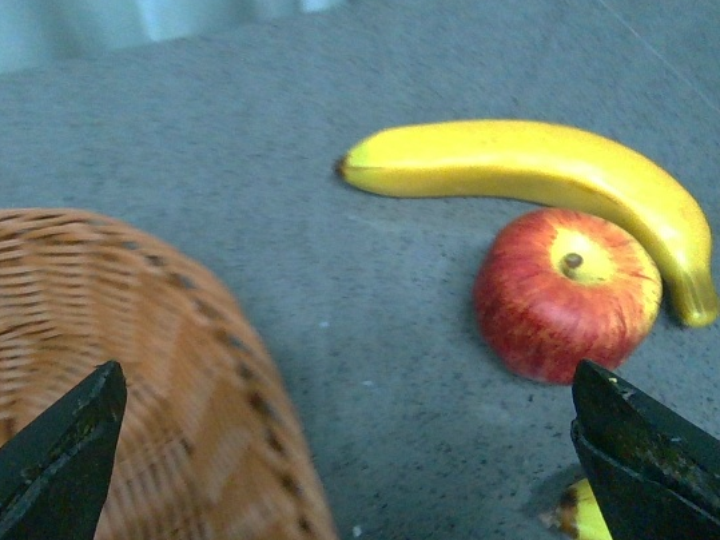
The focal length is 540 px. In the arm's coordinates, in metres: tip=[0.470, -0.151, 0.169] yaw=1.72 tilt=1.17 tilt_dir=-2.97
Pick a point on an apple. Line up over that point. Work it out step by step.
Apple: pixel (568, 292)
Going straight down, the gripper lands at: (328, 478)
Error right in the picture: about 0.092 m
Error up in the picture: about 0.065 m
Picture right, in the arm's axes = (cos(yaw), sin(yaw)) = (cos(1.72), sin(1.72)) = (-0.149, 0.989)
Picture up, in the arm's axes = (-sin(yaw), cos(yaw)) = (-0.989, -0.149)
Move = error right * picture right + error up * picture up = 0.092 * (-0.149, 0.989) + 0.065 * (-0.989, -0.149) = (-0.078, 0.081) m
Target = tip + move = (0.470, -0.151) + (-0.078, 0.081) = (0.392, -0.070) m
Distance to move = sqrt((-0.078)^2 + 0.081^2) = 0.112 m
Lined up to begin with (within 0.02 m)? 0.112 >= 0.02, so no
